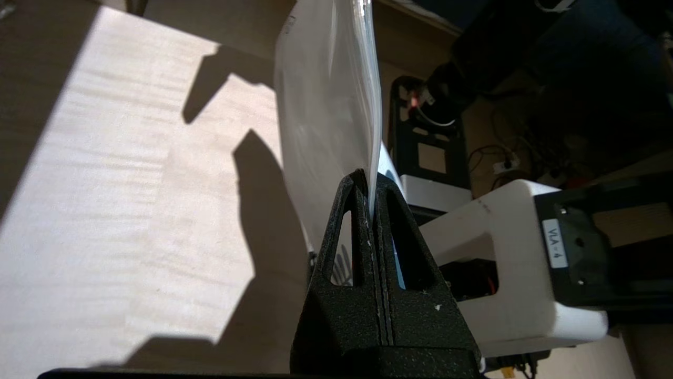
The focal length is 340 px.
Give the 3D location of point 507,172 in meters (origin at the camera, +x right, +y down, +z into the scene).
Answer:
(0.816, -0.093, 1.648)

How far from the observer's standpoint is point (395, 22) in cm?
141.9

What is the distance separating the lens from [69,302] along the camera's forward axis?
207 millimetres

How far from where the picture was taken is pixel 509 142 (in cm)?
173.7

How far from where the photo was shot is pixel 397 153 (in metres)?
0.57

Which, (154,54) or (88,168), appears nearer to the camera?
(88,168)

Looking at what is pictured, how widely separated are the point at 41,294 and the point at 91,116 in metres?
0.13

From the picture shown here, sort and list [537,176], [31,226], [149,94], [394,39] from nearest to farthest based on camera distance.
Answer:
[31,226] < [149,94] < [394,39] < [537,176]

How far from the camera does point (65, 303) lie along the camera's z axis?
20.5cm

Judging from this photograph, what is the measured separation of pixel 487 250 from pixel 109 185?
0.36m

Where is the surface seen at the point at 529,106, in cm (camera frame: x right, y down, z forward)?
(107.4, -48.4, 192.1)

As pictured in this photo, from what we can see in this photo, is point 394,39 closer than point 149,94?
No

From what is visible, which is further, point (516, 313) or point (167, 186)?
point (516, 313)

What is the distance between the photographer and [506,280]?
1.012 ft

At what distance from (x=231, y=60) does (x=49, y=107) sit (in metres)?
0.15

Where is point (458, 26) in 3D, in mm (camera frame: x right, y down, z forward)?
(459, -637, 1310)

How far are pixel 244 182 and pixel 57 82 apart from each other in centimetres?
15.5

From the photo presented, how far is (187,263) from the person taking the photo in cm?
24.4

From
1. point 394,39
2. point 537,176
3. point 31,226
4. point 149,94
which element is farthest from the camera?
point 537,176

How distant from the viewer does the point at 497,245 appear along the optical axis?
0.33 meters

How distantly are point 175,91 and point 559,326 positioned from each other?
1.196ft

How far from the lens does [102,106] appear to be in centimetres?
26.2

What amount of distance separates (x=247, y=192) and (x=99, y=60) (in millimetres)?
159
